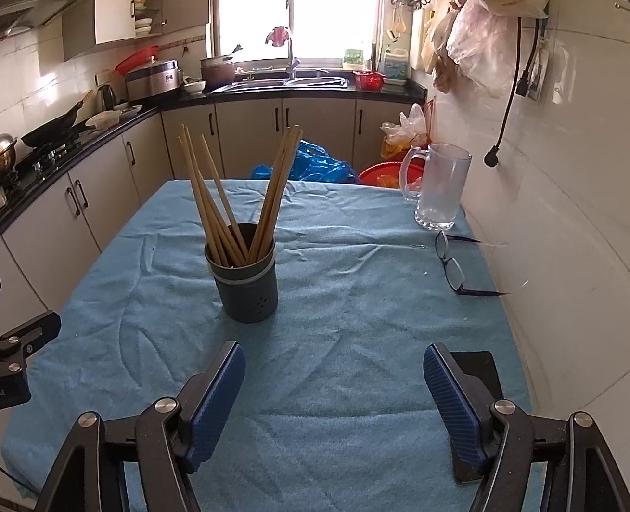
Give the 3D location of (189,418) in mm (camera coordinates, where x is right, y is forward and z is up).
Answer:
(-37, 70, -46)

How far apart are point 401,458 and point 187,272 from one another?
0.383m

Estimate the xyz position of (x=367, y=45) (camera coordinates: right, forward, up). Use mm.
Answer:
(313, 1528, 1362)

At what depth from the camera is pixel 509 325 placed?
1.142ft

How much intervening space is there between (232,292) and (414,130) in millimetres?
1090

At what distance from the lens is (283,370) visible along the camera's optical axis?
314 millimetres

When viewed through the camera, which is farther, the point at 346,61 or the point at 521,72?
the point at 346,61

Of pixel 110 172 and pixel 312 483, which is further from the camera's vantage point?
pixel 110 172

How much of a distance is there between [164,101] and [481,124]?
5.169 ft

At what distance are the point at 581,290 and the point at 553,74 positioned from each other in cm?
39.8

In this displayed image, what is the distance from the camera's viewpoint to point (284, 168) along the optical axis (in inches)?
11.92

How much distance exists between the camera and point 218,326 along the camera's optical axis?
35.6 cm

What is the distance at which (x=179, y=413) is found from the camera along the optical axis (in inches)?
2.81

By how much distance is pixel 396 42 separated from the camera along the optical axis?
4.458 feet

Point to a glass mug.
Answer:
(438,188)

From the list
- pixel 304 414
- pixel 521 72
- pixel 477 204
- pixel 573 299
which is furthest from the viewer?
pixel 477 204

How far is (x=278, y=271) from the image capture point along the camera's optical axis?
432 mm

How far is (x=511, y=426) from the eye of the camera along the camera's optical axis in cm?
5.7
